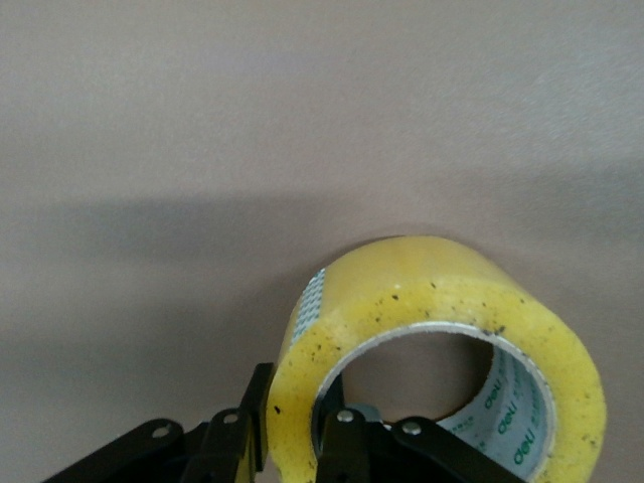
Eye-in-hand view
further back: the spot at (511,409) or the spot at (414,286) ... The spot at (511,409).
the spot at (449,357) z-depth ... 16.7 centimeters.
depth to the spot at (482,237) ... 15.9 centimeters.
the spot at (454,73) range from camera ... 15.3 centimeters.
the spot at (278,271) depth ... 17.3 centimeters.
